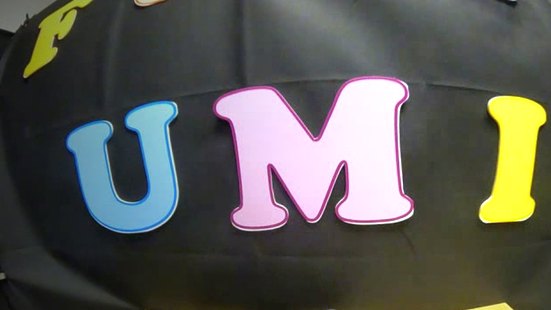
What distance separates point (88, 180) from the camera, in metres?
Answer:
0.570
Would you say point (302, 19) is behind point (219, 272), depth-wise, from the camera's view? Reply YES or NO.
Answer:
NO
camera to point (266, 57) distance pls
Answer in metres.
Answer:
0.534
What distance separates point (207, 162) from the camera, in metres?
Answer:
0.562
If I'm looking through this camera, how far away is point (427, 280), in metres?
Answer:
0.533
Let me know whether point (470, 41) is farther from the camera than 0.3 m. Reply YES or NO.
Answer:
YES
